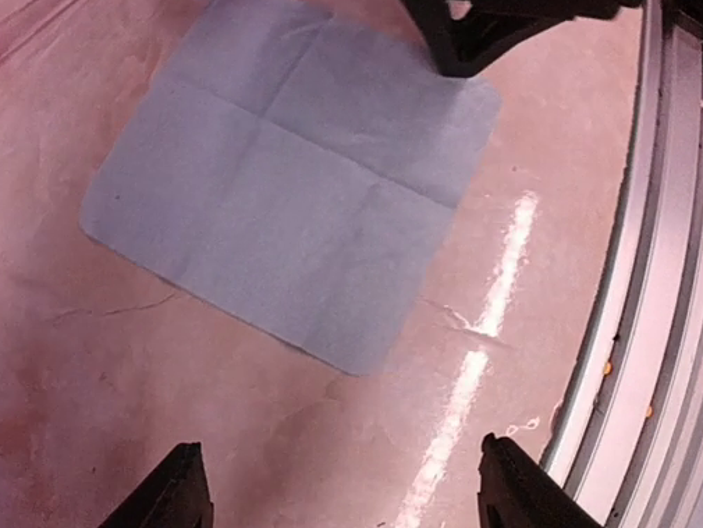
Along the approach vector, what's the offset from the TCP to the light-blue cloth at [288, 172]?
4.6 in

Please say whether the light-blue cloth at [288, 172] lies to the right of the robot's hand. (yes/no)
no

